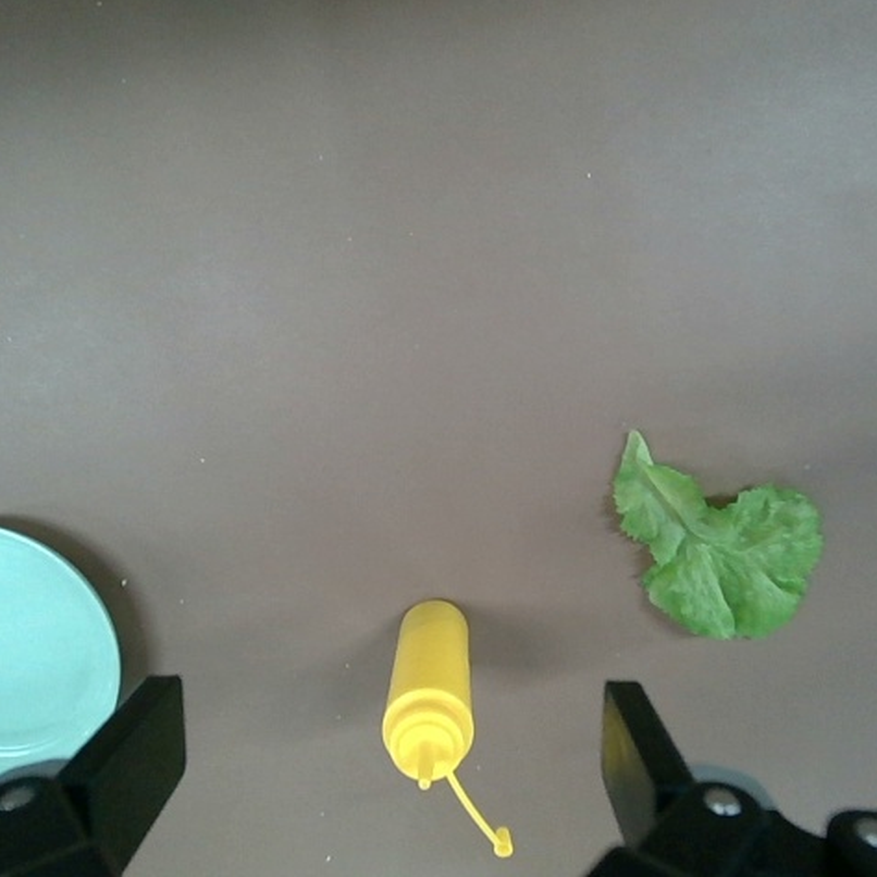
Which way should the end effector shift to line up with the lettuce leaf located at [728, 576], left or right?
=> Right
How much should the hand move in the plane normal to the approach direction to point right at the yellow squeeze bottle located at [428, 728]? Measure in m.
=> Right 0.003 metres and down 0.109 metres
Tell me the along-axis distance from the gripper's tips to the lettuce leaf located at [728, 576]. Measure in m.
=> 0.319 metres
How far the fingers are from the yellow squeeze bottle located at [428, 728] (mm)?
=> 214 millimetres
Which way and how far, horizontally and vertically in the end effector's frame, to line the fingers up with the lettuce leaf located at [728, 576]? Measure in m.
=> Right 0.207 metres and down 0.074 metres
